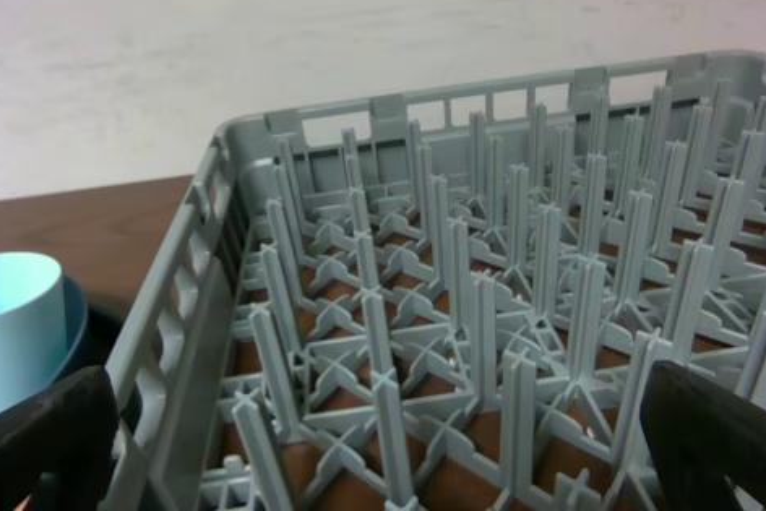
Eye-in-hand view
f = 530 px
the large grey plastic dishwasher rack at column 666, row 226 is the destination; in depth from the camera, the light blue cup goes farther
The light blue cup is, relative to the gripper in this image, on the left.
The large grey plastic dishwasher rack at column 666, row 226 is out of line with the gripper, and to fix that it must be moved in the image to the left.
